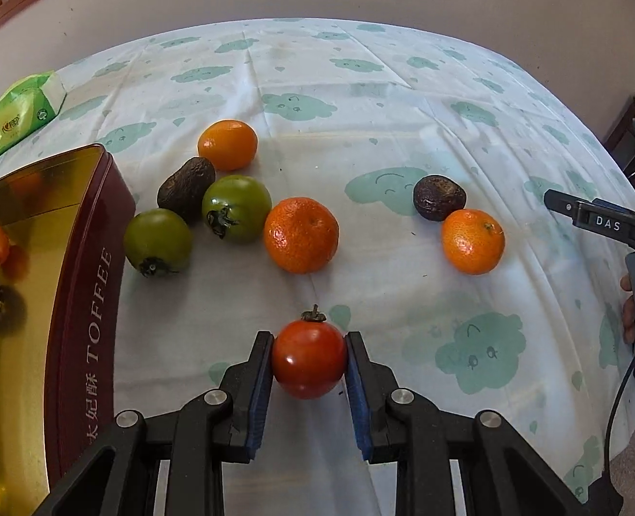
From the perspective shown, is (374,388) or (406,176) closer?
(374,388)

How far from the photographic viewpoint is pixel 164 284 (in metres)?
0.14

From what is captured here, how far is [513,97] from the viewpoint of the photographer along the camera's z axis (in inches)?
13.94

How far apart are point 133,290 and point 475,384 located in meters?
0.19

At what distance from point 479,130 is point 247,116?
233 mm

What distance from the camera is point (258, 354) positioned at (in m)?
0.10

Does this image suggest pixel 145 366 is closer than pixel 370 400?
No

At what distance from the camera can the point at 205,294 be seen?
0.475ft

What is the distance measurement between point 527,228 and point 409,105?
167mm

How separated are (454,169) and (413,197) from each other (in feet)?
0.23

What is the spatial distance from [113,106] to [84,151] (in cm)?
17.3

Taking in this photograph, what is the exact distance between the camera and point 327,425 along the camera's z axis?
117mm

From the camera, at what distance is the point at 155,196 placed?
6.92 inches

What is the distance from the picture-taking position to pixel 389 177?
20.3 cm

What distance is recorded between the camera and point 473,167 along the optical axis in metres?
0.22

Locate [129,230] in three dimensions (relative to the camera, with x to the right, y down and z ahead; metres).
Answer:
(-0.092, -0.014, 0.125)

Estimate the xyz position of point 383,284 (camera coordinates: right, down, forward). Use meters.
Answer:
(0.036, 0.014, 0.157)

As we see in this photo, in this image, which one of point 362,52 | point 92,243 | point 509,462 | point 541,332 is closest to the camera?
point 509,462

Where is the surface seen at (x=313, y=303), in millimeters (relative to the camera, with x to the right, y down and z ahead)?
(-2, 23, 148)

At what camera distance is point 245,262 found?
0.16 metres

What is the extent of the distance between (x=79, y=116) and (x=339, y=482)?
41.0 centimetres

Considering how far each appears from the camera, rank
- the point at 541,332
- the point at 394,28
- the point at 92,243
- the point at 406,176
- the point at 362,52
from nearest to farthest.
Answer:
the point at 92,243, the point at 541,332, the point at 406,176, the point at 362,52, the point at 394,28

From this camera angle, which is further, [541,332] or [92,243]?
[541,332]
